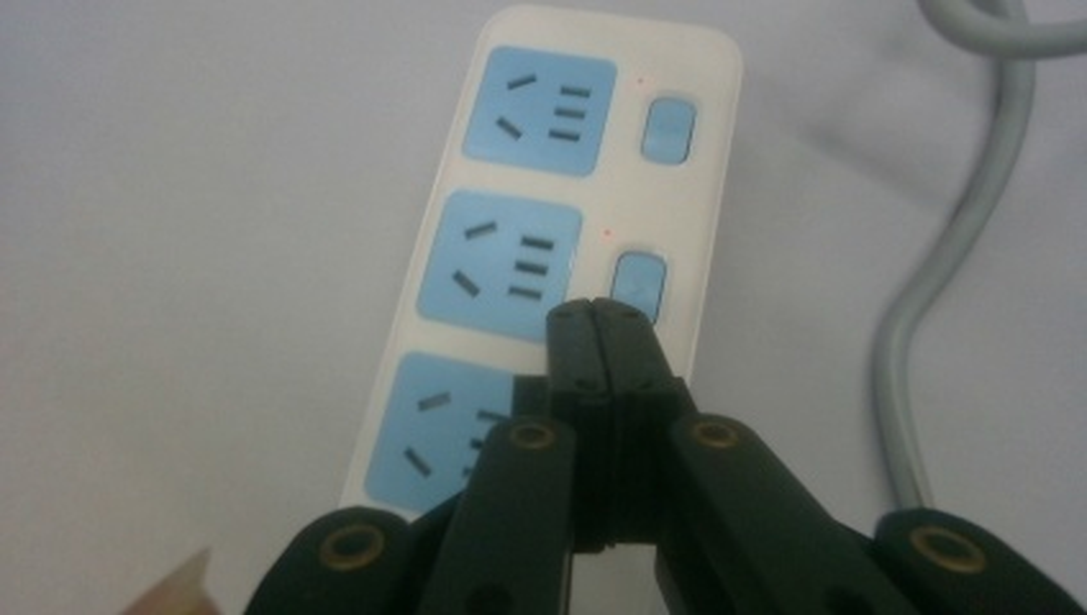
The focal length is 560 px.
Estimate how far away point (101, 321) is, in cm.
17.1
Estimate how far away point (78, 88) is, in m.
0.192
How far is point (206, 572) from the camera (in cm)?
15.0
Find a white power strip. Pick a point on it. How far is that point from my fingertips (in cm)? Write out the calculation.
Where the fingertips would meet: at (586, 339), depth: about 11.2 cm
White power strip: at (575, 206), depth: about 13.6 cm
Forward = object depth - fingertip depth = 13.6 - 11.2 = 2.4 cm
Right of the fingertips: about -0.1 cm
Down from the fingertips: about -3.1 cm
Total distance = sqrt(forward^2 + right^2 + down^2) = sqrt(2.4^2 + (-0.1)^2 + (-3.1)^2) = 3.9 cm
